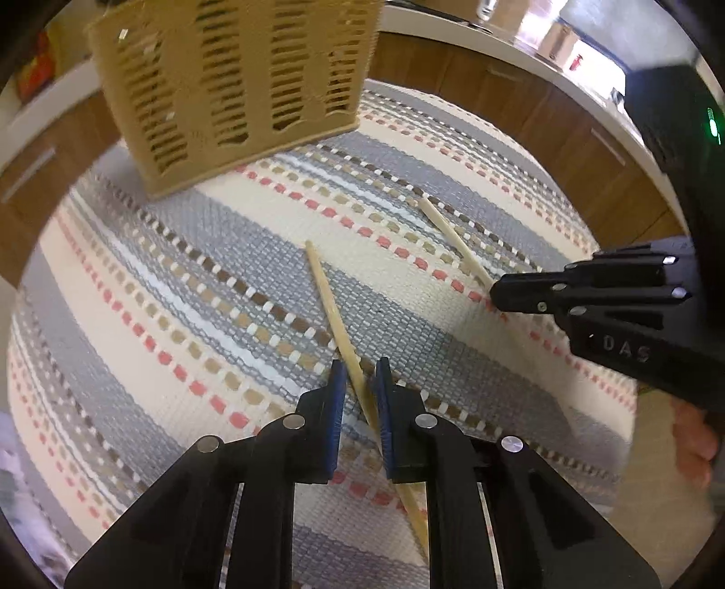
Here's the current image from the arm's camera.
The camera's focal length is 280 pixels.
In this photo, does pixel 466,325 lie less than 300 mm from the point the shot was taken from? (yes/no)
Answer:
yes
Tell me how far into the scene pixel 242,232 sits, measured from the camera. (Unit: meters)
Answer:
0.151
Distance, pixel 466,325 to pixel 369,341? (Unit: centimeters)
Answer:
5.7
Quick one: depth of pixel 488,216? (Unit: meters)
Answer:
0.191
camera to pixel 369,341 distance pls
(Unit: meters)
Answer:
0.138
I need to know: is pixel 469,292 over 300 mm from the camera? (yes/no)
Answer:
no
